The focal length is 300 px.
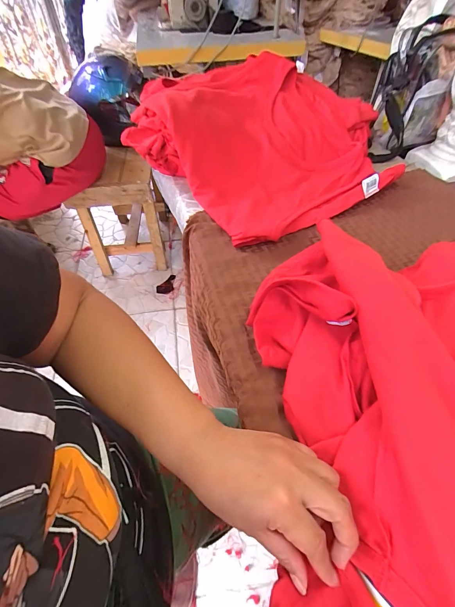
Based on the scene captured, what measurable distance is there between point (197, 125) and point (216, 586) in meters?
1.023

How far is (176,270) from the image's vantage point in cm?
134.9

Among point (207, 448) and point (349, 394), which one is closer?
point (207, 448)

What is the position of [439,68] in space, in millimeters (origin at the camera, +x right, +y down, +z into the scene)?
(401, -444, 559)

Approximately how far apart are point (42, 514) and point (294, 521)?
154 mm

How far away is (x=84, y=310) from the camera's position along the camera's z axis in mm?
273

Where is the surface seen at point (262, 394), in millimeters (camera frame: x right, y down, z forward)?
(35, 92, 301)

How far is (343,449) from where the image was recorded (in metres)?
0.243

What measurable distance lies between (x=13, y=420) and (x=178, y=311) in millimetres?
1058

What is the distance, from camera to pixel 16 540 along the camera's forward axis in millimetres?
147

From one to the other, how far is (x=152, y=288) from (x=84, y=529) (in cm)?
114.3

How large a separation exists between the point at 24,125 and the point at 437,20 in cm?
96.2

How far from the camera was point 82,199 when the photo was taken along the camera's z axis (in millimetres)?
997

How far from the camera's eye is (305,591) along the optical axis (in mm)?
209

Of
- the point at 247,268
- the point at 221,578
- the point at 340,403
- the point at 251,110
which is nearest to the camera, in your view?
the point at 340,403

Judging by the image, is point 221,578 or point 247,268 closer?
point 247,268

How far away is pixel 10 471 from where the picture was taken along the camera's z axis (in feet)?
0.501

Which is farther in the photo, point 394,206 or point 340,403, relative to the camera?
point 394,206

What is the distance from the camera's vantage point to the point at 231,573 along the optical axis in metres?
0.726

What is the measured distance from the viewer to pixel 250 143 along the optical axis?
590 millimetres

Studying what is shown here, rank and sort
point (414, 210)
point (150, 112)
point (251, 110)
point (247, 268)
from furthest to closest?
point (251, 110) > point (150, 112) > point (414, 210) > point (247, 268)

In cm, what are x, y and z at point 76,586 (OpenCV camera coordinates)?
(-9.0, 16.7, 17.5)

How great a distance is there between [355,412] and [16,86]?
110.4 cm
